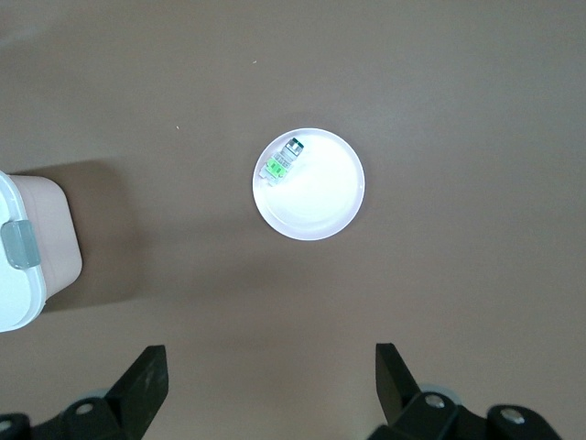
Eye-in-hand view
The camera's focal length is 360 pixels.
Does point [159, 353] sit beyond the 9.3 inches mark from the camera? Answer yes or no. No
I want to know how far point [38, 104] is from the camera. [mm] About 598 millimetres
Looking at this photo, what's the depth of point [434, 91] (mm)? About 570 millimetres
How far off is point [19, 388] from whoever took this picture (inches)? About 26.8 inches
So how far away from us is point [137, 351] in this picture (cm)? About 66.0 centimetres
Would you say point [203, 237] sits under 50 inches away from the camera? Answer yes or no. Yes
